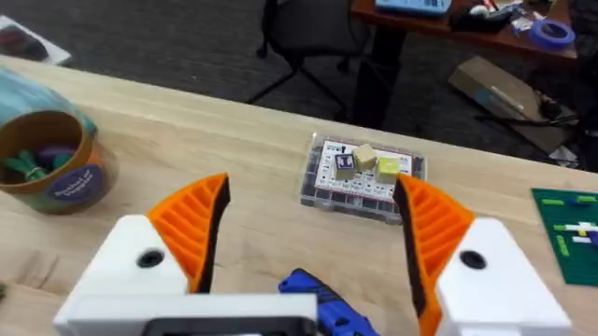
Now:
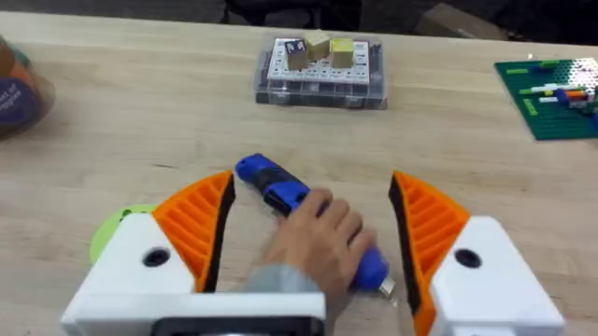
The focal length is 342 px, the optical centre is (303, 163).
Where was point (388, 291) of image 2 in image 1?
out of view
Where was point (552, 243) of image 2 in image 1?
out of view
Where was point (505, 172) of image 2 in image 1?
hidden
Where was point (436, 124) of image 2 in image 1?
hidden
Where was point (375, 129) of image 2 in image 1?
hidden
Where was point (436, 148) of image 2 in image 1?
hidden
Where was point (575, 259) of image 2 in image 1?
out of view
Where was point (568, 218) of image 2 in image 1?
out of view
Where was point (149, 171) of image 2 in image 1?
hidden
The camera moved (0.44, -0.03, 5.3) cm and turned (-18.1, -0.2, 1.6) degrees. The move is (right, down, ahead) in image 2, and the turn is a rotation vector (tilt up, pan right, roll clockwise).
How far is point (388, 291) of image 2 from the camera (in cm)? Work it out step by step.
In image 1: out of view, so can't triangulate
Depth ~ 39.8 cm
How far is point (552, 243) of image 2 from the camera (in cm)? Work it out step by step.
In image 1: out of view, so can't triangulate
Depth ~ 42.7 cm
